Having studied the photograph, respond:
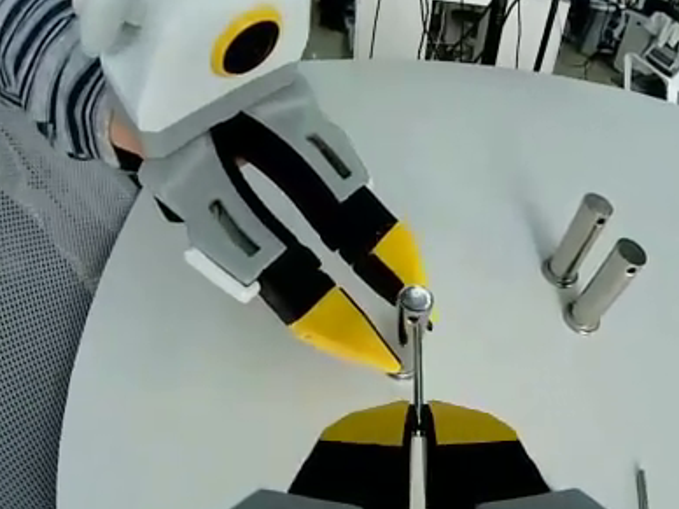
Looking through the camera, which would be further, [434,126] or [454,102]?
[454,102]

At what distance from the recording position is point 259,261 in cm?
13.5

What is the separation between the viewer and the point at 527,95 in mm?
407

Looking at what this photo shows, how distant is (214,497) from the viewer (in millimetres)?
139

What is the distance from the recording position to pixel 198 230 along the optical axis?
13.0 centimetres

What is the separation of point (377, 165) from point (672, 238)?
0.917 ft

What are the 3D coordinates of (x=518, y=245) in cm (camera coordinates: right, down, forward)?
(12.3, -0.5, 23.4)

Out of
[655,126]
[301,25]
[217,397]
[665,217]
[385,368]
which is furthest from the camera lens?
[655,126]

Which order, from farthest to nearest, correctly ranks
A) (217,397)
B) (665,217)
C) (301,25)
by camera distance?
(665,217) > (217,397) > (301,25)

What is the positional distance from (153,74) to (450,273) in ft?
0.631

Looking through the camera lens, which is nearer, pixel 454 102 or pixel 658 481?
pixel 658 481

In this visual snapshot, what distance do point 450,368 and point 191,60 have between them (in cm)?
17.7

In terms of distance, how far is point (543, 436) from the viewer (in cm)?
14.9

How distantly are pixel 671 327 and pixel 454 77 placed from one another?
15.51 inches

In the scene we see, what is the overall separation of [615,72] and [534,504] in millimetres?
4232

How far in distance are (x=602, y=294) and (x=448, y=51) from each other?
275.3 centimetres

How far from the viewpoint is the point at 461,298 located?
0.685ft

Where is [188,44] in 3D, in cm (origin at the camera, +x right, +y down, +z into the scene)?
(-4.6, -5.8, 8.7)

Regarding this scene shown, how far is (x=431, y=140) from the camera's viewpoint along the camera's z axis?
0.323 m

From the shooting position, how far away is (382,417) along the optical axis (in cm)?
9.9

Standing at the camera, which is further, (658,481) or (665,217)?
(665,217)

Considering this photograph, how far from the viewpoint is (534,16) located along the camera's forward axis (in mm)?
1471

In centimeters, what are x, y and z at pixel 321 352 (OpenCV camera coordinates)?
(-1.0, 5.1, 19.0)
